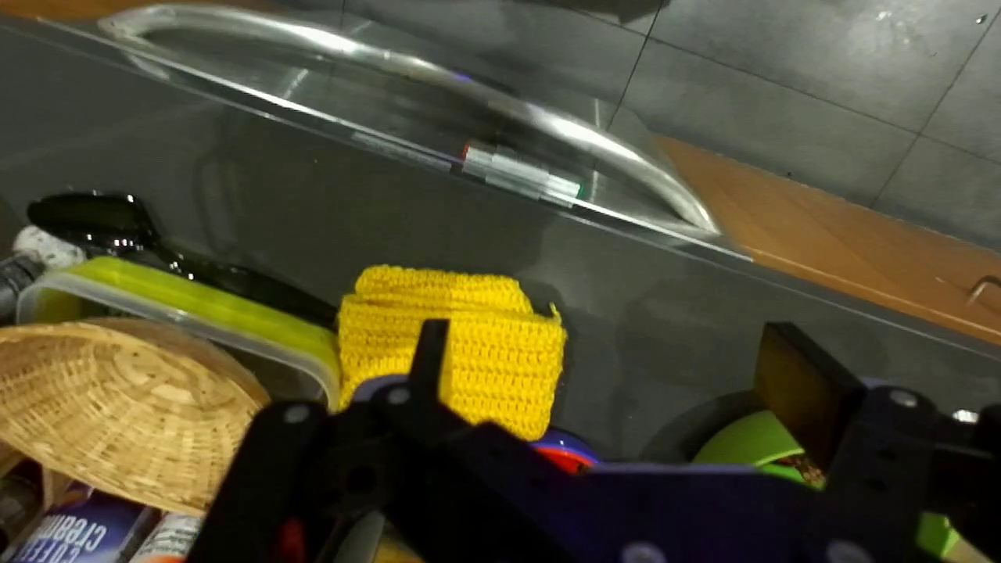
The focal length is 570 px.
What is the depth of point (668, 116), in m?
1.194
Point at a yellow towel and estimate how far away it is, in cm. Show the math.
Pixel: (496, 355)
Edge pixels: (339, 326), (563, 366)
Size in the image = √((563 − 339)² + (366 − 326)²) = 228 px
Physical size ≈ 17.2 cm
Depth = focal length × physical size ÷ size in the image = 570 × 17.2 ÷ 228 = 43.0 cm
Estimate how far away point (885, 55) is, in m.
1.105
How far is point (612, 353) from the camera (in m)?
0.470
